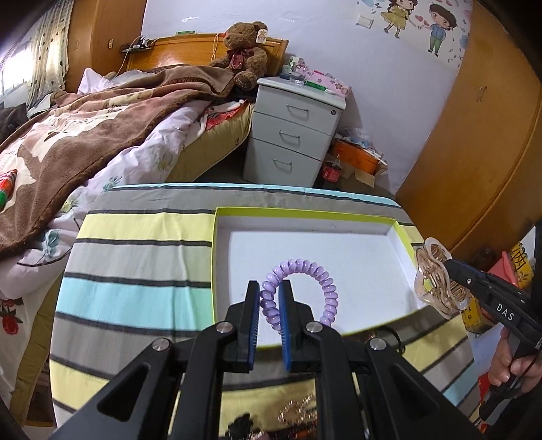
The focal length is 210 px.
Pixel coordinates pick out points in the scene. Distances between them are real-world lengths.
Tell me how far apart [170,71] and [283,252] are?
1111 millimetres

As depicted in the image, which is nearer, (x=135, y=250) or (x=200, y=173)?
(x=135, y=250)

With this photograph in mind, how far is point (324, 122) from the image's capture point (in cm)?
79.7

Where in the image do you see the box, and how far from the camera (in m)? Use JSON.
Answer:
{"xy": [305, 217], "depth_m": 0.262}

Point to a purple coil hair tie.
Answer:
(298,288)

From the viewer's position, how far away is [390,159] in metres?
1.19

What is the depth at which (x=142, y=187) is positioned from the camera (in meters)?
0.27

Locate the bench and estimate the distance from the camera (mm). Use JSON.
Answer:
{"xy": [136, 257], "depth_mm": 199}

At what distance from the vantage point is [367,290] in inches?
9.20

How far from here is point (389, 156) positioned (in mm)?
1179

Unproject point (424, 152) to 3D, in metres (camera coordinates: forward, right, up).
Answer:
(0.975, 1.002, 0.516)

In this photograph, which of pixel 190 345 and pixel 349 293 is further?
pixel 349 293

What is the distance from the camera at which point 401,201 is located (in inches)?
46.87

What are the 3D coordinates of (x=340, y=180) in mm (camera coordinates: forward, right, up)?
(1157, 433, 311)

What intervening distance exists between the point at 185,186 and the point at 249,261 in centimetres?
15.7

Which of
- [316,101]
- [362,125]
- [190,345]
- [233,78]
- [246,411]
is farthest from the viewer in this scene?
[362,125]

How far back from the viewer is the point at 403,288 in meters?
0.25

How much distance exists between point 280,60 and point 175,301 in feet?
4.34

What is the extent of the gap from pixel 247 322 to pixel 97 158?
55.1 cm

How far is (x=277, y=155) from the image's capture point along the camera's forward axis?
0.99 metres
